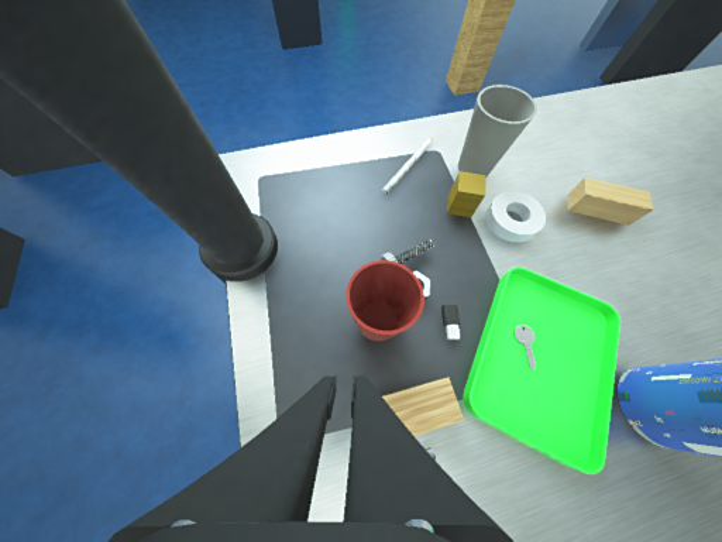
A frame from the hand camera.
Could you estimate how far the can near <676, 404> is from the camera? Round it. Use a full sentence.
Seen from the camera, the can near <676, 404> lies at a depth of 23 centimeters.
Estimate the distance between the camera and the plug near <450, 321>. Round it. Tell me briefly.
The depth at the plug near <450, 321> is 30 centimeters.
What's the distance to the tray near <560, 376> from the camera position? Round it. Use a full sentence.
The camera is separated from the tray near <560, 376> by 29 centimeters.
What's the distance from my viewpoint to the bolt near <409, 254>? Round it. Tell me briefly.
The depth of the bolt near <409, 254> is 33 centimeters.
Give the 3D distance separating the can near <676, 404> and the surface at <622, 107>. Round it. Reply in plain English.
Straight-line distance, the can near <676, 404> to the surface at <622, 107>: 51 centimeters.
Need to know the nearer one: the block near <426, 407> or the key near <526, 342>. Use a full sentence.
Between the block near <426, 407> and the key near <526, 342>, the one closer to the camera is the block.
